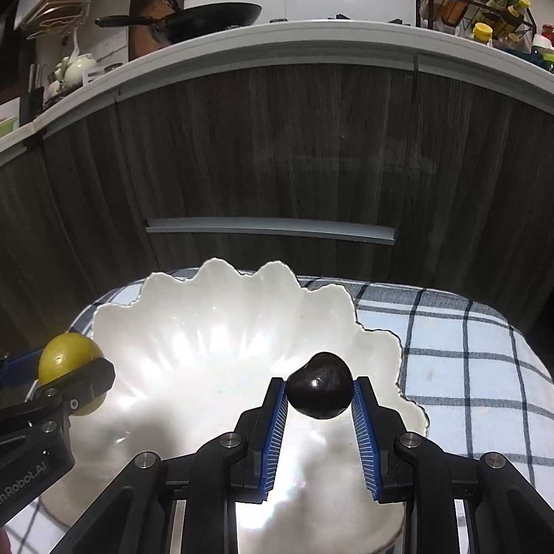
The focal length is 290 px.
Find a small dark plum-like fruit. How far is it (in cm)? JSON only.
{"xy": [319, 392], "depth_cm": 11.2}
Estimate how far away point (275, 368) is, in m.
0.248
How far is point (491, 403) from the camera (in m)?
0.221
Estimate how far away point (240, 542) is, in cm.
14.2
